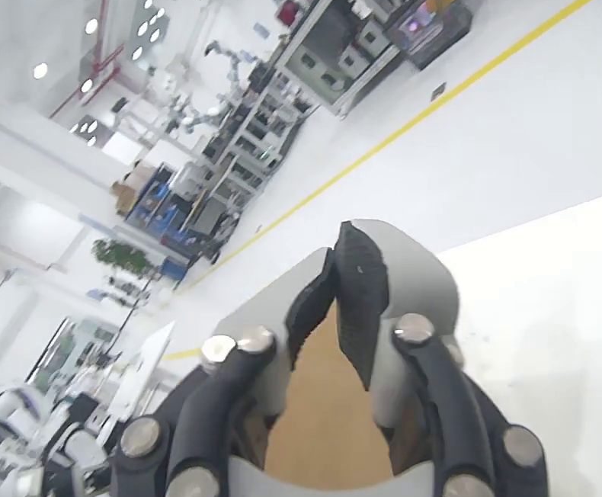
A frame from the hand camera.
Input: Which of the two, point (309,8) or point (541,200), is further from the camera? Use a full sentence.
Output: As for point (309,8) and point (541,200), the farther away is point (309,8).
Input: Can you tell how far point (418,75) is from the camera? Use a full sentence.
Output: In camera coordinates, point (418,75) has a depth of 2.67 metres.
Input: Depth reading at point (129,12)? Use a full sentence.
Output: Point (129,12) is at a depth of 5.95 metres.
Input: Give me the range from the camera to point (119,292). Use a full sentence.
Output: From the viewpoint of this photo, point (119,292) is 5.75 metres away.
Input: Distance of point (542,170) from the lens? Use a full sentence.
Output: The depth at point (542,170) is 1.26 metres.
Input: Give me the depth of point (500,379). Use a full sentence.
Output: The depth at point (500,379) is 0.37 metres.
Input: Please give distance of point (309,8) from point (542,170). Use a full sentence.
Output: Point (309,8) and point (542,170) sit about 2.43 metres from each other.
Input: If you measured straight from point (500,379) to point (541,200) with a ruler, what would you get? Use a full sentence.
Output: The vector from point (500,379) to point (541,200) has a length of 1.08 metres.
